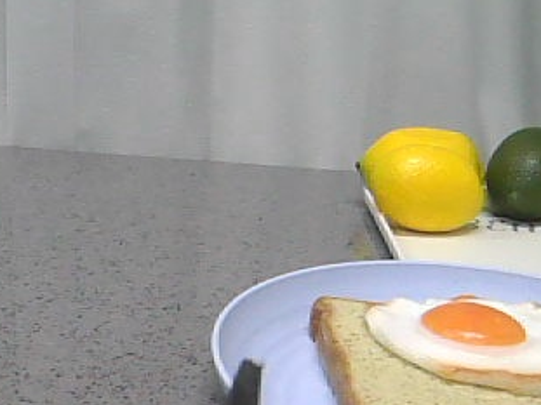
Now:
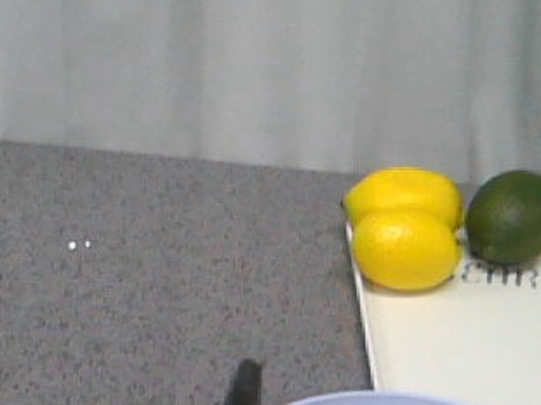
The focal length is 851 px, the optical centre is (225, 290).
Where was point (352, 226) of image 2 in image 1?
[370, 182]
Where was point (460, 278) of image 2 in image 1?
[485, 228]
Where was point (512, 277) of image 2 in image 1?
[538, 228]
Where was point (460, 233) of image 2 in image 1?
[479, 200]
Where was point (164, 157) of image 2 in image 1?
[174, 160]
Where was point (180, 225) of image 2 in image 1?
[193, 195]
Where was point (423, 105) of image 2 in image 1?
[430, 99]
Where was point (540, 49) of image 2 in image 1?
out of view
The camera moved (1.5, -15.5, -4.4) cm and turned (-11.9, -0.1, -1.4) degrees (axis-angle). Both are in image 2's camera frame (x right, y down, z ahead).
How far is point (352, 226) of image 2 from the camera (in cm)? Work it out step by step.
Match in image 1: (370, 182)
Lens distortion: small
Corrected for the turn = (370, 182) rotated by (11.9, 0.1, 1.4) degrees = (384, -1)
Disparity in y = -1 − 226 = -227 px
Pixels from centre = -1 − 290 = -291 px
Depth = (focal length × move down − pixels from centre × move ahead) ÷ disparity = (851 × (-15.5) − (-291) × (-4.4)) ÷ (-227) = (-13190.5 − 1280.4) ÷ (-227) = -14470.9 ÷ (-227) = 63.7 cm
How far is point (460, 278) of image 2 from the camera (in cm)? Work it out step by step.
Match in image 1: (485, 228)
Lens distortion: small
Corrected for the turn = (485, 228) rotated by (11.9, 0.1, 1.4) degrees = (500, 52)
Disparity in y = 52 − 278 = -226 px
Pixels from centre = 52 − 290 = -238 px
Depth = (focal length × move down − pixels from centre × move ahead) ÷ disparity = (851 × (-15.5) − (-238) × (-4.4)) ÷ (-226) = (-13190.5 − 1047.2) ÷ (-226) = -14237.7 ÷ (-226) = 63.0 cm
